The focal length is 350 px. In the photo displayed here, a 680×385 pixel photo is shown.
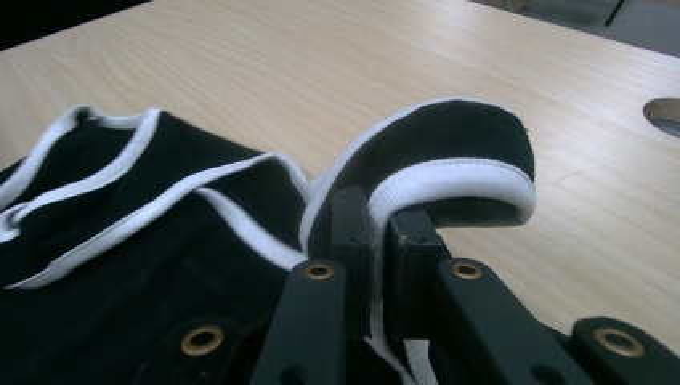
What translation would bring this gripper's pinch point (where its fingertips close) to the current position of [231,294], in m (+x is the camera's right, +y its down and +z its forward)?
(-0.063, 0.045, 0.062)

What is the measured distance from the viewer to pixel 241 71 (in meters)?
0.316

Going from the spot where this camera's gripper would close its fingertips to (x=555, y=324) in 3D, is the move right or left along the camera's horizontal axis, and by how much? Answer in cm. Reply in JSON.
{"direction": "right", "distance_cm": 8.9}

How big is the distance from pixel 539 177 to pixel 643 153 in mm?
71

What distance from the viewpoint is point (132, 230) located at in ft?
0.653

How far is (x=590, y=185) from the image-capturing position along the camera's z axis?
204 mm

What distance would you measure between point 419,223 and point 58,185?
0.808 ft

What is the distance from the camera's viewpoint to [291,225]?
198 millimetres

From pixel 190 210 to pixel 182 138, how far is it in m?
0.066

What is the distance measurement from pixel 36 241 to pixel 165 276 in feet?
0.274

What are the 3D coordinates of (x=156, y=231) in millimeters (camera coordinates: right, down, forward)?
(-106, 23, 201)

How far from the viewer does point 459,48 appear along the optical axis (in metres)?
0.314

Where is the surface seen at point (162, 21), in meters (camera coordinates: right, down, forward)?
(-0.203, -0.196, 0.397)

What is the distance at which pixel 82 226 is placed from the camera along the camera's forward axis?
20.5 centimetres

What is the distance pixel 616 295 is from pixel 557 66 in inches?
7.94

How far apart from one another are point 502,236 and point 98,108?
0.327m

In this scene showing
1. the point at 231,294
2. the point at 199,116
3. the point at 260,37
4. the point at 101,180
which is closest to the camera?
the point at 231,294

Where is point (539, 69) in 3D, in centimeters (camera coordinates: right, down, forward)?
(16.5, -10.1, 28.5)

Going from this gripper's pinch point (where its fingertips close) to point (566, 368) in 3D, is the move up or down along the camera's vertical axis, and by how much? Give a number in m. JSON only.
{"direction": "down", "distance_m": 0.018}

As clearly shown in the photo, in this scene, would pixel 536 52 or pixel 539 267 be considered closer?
pixel 539 267

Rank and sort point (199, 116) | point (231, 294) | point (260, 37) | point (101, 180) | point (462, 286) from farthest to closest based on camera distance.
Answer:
point (260, 37)
point (199, 116)
point (101, 180)
point (231, 294)
point (462, 286)

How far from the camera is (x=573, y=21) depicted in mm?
1895

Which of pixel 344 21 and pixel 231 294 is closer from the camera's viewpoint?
pixel 231 294

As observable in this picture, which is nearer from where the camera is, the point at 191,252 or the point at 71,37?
the point at 191,252

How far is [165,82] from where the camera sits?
314mm

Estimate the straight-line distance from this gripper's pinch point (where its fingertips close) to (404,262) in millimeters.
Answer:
37

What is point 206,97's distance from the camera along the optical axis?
29.4cm
